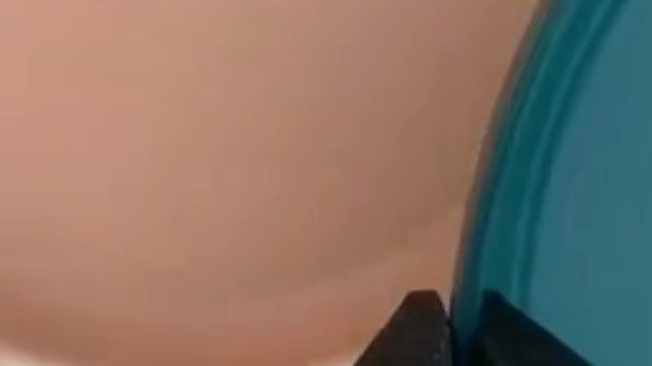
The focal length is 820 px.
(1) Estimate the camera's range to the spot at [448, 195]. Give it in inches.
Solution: approx. 7.5 inches
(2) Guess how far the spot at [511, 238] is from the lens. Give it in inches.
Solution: approx. 4.3 inches
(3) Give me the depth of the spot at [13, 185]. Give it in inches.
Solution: approx. 7.1 inches
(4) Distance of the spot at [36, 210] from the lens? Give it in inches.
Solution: approx. 7.1 inches
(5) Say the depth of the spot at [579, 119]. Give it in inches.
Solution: approx. 4.3 inches
